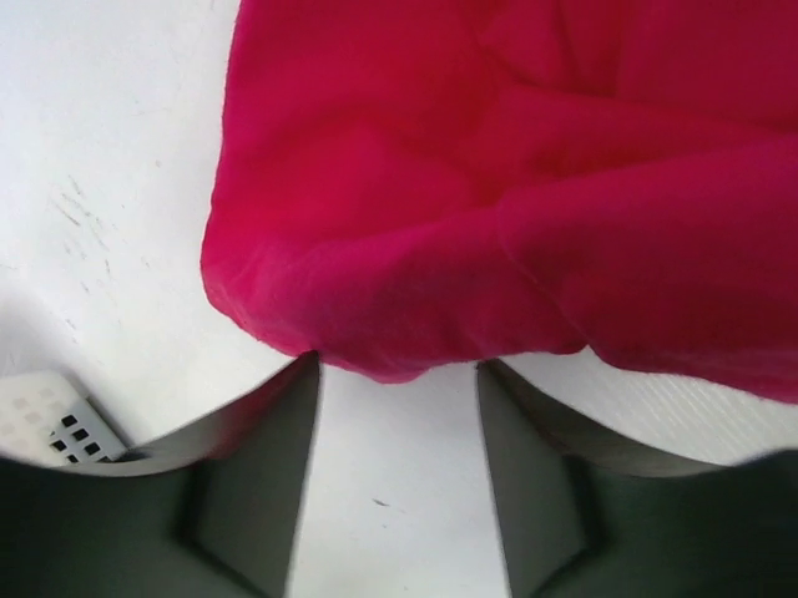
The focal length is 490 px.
Determine the axial distance between the fingertips and the cloth @ (458, 180). Give it in cm. Round it. Format: JSON
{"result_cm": 2}

Are the gripper and the cloth @ (458, 180) aligned to within 2 centimetres? Format: JSON
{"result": false}

